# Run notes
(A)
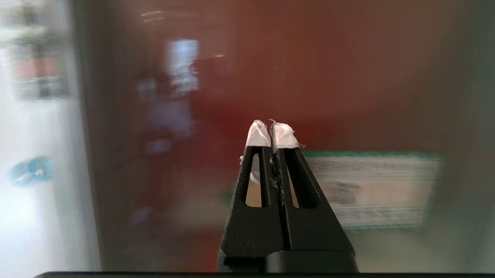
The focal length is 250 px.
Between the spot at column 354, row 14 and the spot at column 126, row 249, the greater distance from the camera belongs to the spot at column 126, row 249.
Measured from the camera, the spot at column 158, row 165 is 11 inches away.
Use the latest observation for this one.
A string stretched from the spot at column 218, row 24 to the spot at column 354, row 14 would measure 6 inches.
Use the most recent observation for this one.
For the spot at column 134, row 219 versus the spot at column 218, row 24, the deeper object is the spot at column 134, row 219.
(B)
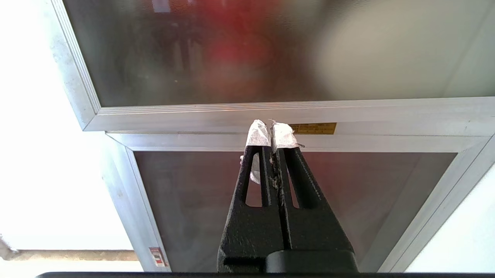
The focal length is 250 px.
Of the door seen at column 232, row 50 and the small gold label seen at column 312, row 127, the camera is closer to the door.
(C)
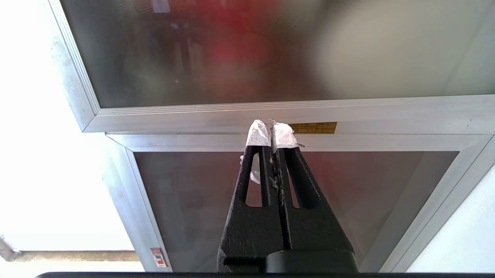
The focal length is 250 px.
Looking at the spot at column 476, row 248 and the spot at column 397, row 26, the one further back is the spot at column 476, row 248.
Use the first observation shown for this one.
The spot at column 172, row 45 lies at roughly 10 inches from the camera.
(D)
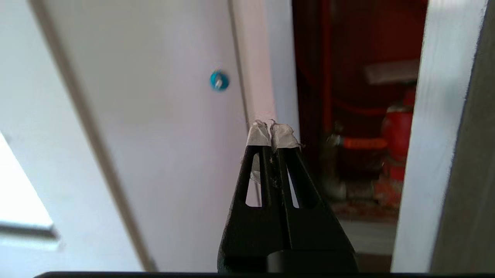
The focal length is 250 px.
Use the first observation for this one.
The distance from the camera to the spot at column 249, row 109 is 11 inches.
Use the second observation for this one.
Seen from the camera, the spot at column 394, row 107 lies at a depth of 14 inches.
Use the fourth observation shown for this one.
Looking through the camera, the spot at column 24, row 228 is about 49 inches away.
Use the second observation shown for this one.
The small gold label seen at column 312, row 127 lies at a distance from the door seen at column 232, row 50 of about 6 inches.
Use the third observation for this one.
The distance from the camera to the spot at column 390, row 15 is 12 inches.
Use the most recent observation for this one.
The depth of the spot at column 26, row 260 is 51 inches.
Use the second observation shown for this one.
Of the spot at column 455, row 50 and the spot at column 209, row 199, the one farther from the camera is the spot at column 209, row 199.
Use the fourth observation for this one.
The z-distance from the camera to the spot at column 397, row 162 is 16 inches.
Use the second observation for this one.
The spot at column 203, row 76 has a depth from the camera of 13 inches.
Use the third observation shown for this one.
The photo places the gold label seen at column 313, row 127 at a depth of 14 inches.
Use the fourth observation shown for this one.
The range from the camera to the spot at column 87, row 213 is 38 inches.
